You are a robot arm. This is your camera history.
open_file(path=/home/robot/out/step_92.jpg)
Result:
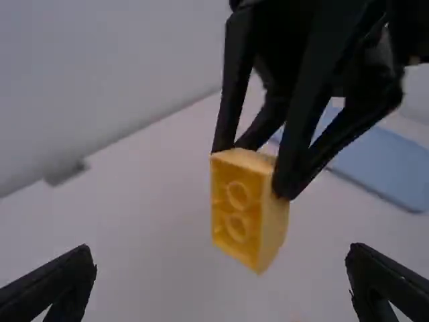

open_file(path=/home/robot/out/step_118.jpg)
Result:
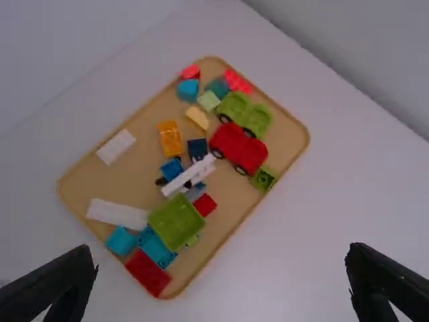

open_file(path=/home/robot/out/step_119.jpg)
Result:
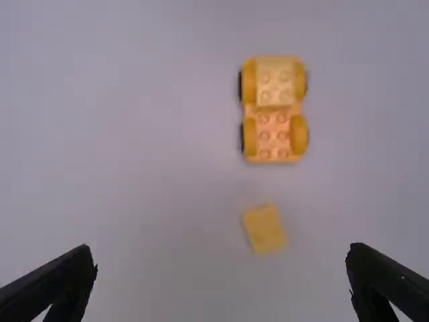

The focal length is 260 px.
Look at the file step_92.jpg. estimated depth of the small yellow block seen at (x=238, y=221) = 11 centimeters
